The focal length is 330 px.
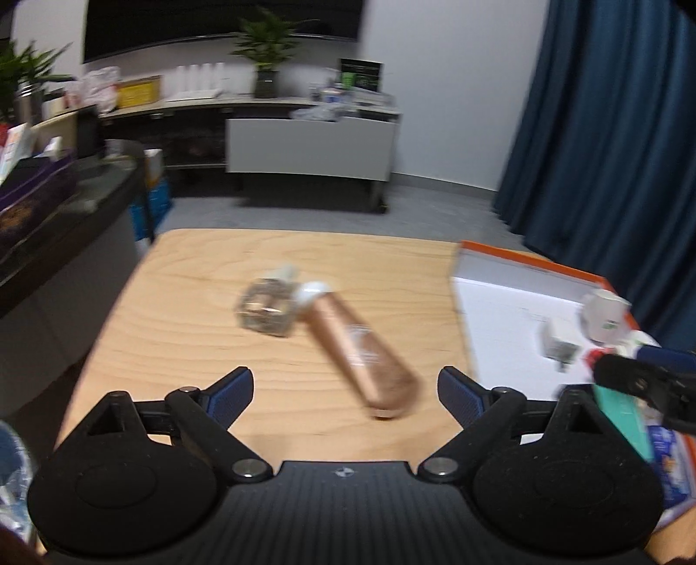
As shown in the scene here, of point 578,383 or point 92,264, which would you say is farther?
point 92,264

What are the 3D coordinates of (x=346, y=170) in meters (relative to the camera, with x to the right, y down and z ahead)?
(-0.005, -0.463, 1.107)

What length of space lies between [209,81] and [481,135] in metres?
1.359

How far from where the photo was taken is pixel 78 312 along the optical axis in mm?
325

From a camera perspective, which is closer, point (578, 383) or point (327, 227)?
point (578, 383)

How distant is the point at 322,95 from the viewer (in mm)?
1079

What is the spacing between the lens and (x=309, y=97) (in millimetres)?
1175

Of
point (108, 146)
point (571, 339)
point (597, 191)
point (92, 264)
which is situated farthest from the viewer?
point (597, 191)

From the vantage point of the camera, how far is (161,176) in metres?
1.039

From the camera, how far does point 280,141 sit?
3.283 feet

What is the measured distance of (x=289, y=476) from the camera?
57 millimetres

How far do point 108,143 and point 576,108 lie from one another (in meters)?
1.587

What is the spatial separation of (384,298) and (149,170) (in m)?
1.079

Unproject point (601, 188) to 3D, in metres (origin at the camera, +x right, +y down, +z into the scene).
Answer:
(0.964, -0.419, 0.905)

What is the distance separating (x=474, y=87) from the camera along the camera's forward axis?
4.154ft

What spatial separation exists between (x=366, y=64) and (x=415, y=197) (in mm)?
705

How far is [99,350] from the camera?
0.211 meters

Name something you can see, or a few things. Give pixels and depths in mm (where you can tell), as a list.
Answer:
- table (183, 313): 261 mm
- orange-rimmed box (526, 260): 335 mm
- copper-pink bottle (360, 347): 230 mm
- clear glass bottle (266, 310)
